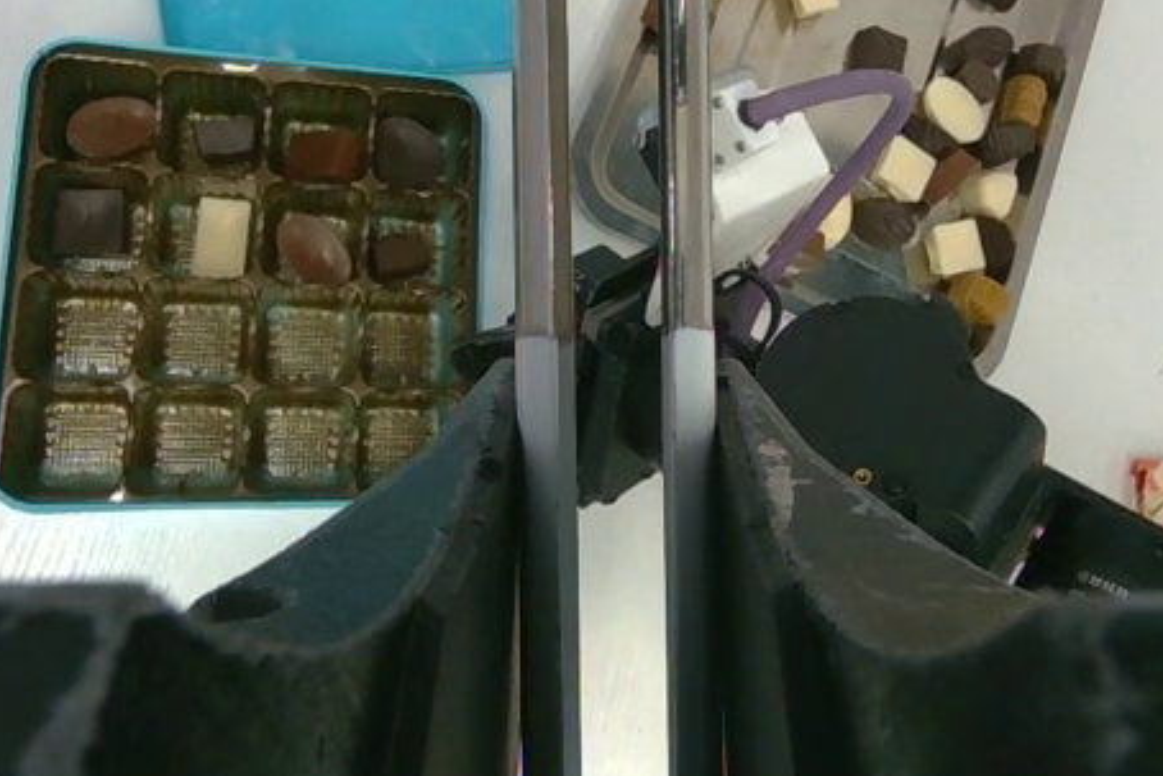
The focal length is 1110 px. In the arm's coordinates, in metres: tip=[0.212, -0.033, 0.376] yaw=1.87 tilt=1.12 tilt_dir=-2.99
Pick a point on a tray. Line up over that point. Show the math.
Tray: pixel (260, 388)
Going straight down, the gripper lands at: (620, 382)
Offset right in the picture ≈ -0.051 m
Offset up in the picture ≈ 0.026 m
Picture right, in the arm's axes = (cos(yaw), sin(yaw)) = (cos(1.87), sin(1.87)) = (-0.295, 0.956)
Picture up, in the arm's axes = (-sin(yaw), cos(yaw)) = (-0.956, -0.295)
Move = offset right × picture right + offset up × picture up = -0.051 × (-0.295, 0.956) + 0.026 × (-0.956, -0.295) = (-0.010, -0.056) m
Goal = tip + move = (0.212, -0.033) + (-0.010, -0.056) = (0.202, -0.089) m
Distance to move = √((-0.010)² + (-0.056)²) = 0.057 m
Lined up before the move (within 0.02 m)? 0.057 ≥ 0.02, so no
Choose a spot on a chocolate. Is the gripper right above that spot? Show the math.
Chocolate: pixel (116, 124)
Going straight down, the gripper lands at: (620, 382)
Offset right in the picture ≈ -0.115 m
Offset up in the picture ≈ 0.134 m
Picture right, in the arm's axes = (cos(yaw), sin(yaw)) = (cos(1.87), sin(1.87)) = (-0.295, 0.956)
Picture up, in the arm's axes = (-sin(yaw), cos(yaw)) = (-0.956, -0.295)
Move = offset right × picture right + offset up × picture up = -0.115 × (-0.295, 0.956) + 0.134 × (-0.956, -0.295) = (-0.094, -0.149) m
Goal = tip + move = (0.212, -0.033) + (-0.094, -0.149) = (0.118, -0.182) m
Distance to move = √((-0.094)² + (-0.149)²) = 0.176 m
Lined up (within 0.02 m)? 0.176 ≥ 0.02, so no
